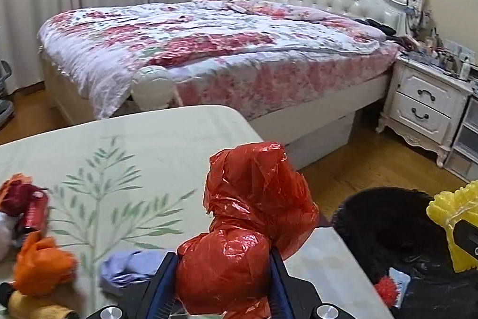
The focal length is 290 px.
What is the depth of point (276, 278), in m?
0.095
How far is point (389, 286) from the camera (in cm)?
35.0
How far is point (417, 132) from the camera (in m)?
1.542
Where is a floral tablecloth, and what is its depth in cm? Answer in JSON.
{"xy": [123, 163], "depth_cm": 31.5}
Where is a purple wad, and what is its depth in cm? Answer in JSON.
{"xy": [130, 269], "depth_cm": 19.0}
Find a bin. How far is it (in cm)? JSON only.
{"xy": [397, 229], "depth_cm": 42.5}
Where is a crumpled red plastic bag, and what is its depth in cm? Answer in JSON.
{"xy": [246, 243], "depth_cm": 10.6}
